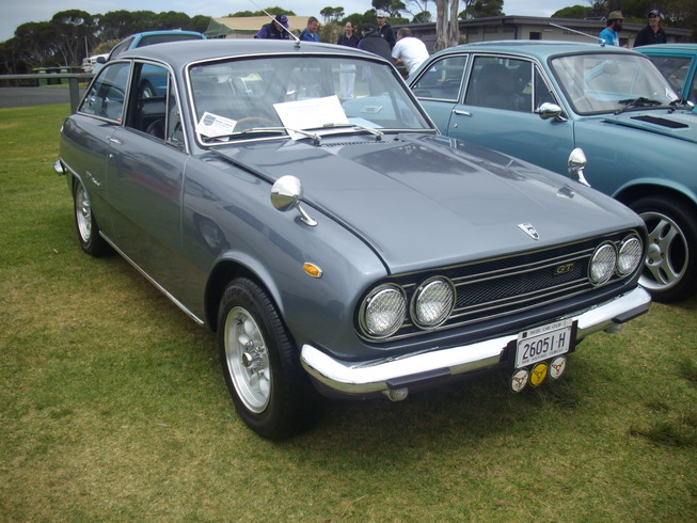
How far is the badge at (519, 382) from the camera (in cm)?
235.2
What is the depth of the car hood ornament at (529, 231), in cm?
234.5
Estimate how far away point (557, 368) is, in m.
2.43
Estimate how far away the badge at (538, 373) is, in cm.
239.5
